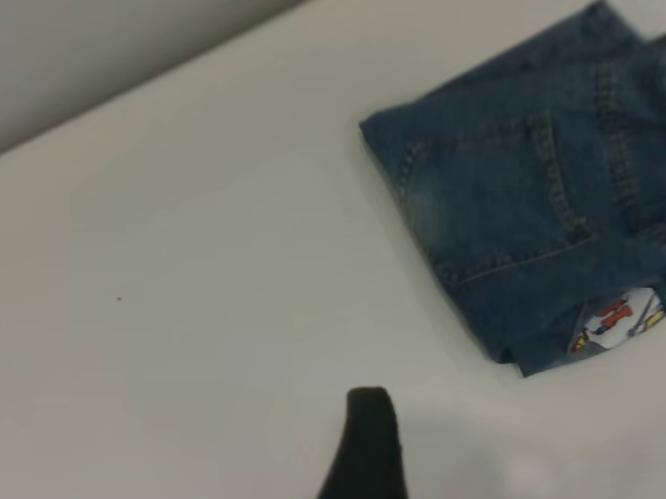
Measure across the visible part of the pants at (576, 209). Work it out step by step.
True size ≈ 25.7 cm
Edge pixels: (498, 56), (639, 333)
Apparent size = √((639 − 498)² + (333 − 56)²) = 311 px
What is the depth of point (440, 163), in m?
0.562
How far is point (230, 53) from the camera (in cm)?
65.3
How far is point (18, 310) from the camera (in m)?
0.587
